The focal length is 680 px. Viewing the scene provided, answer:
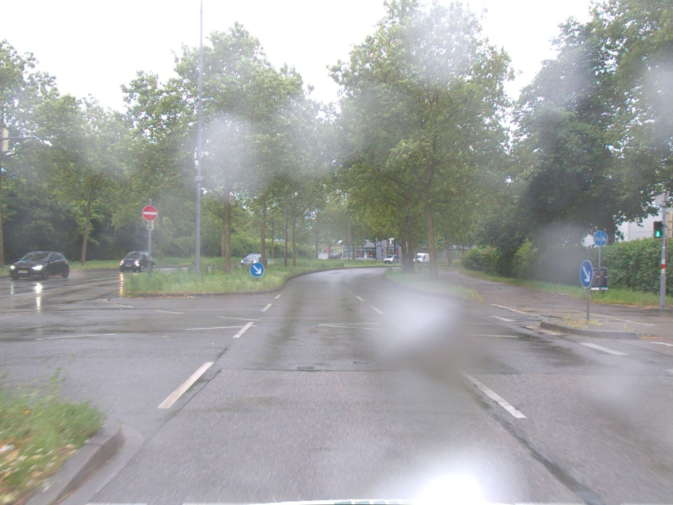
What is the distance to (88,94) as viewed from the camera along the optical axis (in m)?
52.4

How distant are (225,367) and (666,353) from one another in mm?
7403

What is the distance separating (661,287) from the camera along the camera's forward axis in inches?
1089

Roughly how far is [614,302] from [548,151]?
552 inches

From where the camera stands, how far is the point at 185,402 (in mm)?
6949

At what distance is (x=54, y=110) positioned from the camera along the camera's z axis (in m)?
40.6

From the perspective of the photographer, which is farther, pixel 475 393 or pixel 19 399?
pixel 475 393

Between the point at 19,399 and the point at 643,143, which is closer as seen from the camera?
the point at 19,399

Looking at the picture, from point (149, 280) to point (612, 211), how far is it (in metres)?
28.1

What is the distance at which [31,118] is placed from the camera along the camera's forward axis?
1572 inches

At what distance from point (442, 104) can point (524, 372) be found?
84.7 ft

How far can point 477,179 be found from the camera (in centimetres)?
3448

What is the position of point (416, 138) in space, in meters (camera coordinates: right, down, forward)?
(3.84, -5.22, 32.62)

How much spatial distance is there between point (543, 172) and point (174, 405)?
33439mm

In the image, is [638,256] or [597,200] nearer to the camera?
[638,256]

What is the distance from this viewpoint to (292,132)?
39864mm

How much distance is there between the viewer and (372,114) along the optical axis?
33.1 metres

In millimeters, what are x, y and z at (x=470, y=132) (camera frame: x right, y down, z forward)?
(7222, -6156, 36358)

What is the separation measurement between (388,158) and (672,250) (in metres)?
16.2

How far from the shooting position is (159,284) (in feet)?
83.3

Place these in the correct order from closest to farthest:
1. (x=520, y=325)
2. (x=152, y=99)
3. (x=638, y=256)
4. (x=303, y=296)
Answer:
(x=520, y=325) < (x=303, y=296) < (x=638, y=256) < (x=152, y=99)

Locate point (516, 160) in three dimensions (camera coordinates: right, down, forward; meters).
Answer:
(9.00, -4.38, 33.80)

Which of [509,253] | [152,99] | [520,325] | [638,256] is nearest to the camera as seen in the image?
[520,325]
